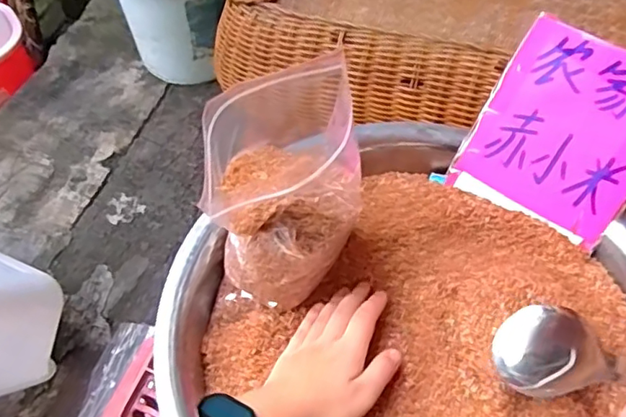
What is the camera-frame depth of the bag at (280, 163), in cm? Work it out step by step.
Opposite edges: (265, 75), (296, 306)
True size parallel to the image plane ≈ 18.4 cm
Size in pixels = √((296 − 265)² + (306 − 75)²) = 233 px
Focal length ≈ 560 px
Distance = focal length × true size ÷ size in pixels = 560 × 18.4 ÷ 233 = 44.2 cm
